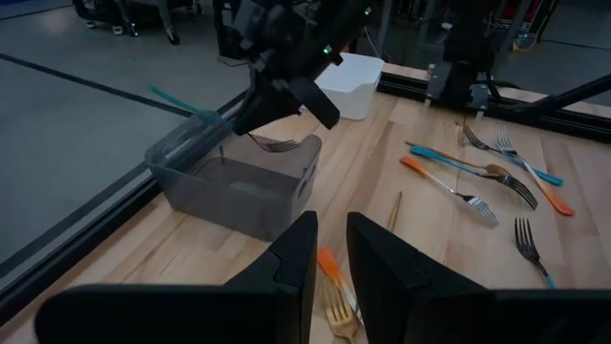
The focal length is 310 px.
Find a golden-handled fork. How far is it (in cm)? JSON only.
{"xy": [340, 315], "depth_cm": 31.3}
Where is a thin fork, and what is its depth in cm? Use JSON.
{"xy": [503, 143], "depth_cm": 56.5}
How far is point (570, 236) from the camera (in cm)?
40.5
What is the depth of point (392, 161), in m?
0.513
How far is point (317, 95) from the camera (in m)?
0.288
